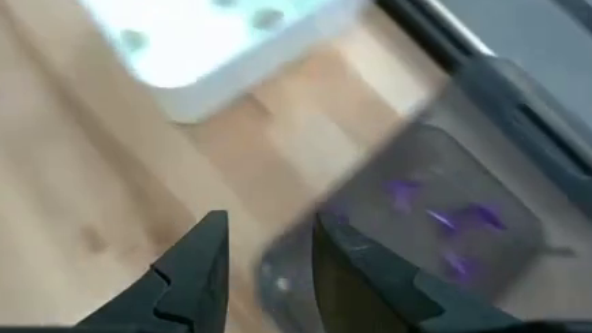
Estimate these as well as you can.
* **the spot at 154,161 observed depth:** 29.9 centimetres.
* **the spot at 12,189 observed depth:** 27.9 centimetres.
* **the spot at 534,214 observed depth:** 32.4 centimetres.
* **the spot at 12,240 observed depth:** 27.0 centimetres.
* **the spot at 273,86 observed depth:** 32.7 centimetres.
